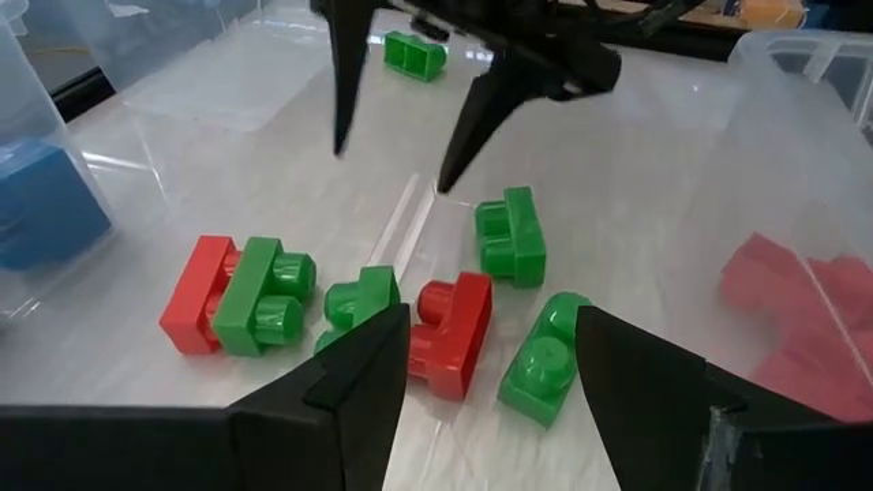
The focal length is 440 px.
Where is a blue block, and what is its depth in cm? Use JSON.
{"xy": [52, 217], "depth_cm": 26.7}
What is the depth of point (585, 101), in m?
0.457
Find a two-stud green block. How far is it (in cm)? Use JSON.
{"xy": [359, 299], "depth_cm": 24.4}
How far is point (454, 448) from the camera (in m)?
0.221
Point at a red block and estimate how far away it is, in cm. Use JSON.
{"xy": [453, 304], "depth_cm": 24.2}
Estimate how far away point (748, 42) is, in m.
0.202
